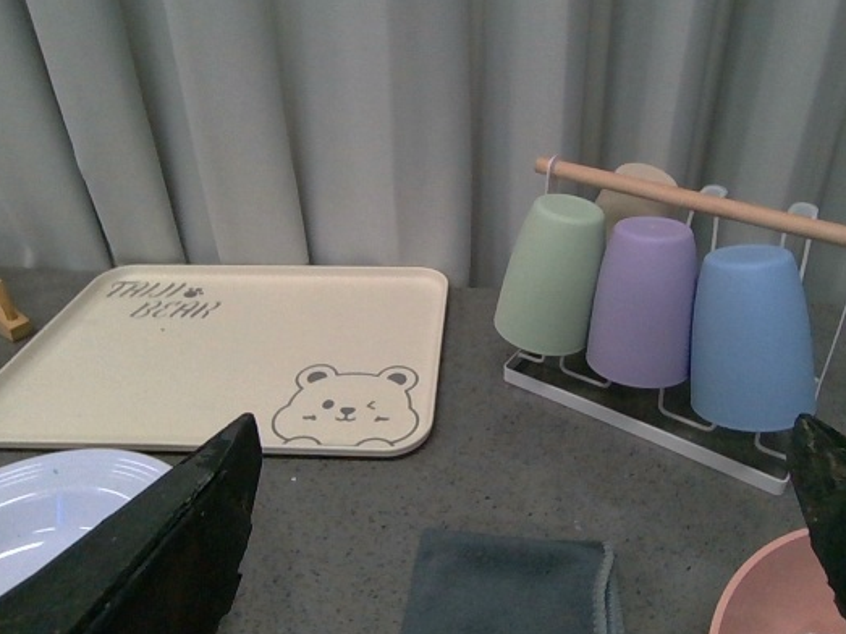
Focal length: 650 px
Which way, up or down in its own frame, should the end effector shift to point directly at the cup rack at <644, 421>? Down.
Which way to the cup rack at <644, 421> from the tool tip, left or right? Right.
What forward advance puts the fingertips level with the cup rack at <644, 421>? 0.300 m.
